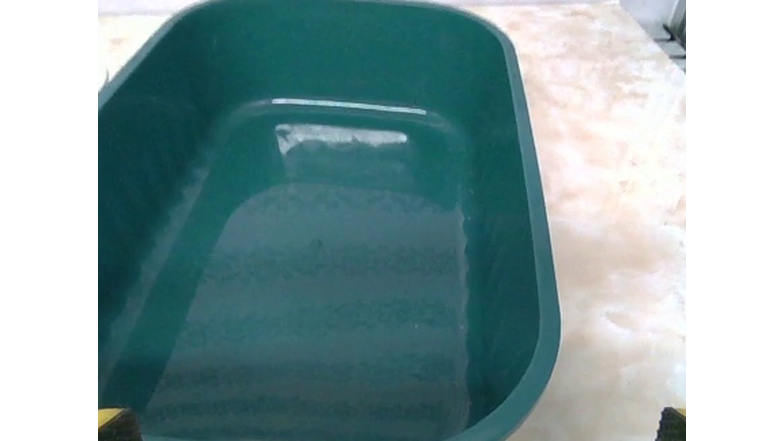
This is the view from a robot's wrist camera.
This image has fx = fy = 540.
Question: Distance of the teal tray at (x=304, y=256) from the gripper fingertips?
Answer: approx. 0.152 meters

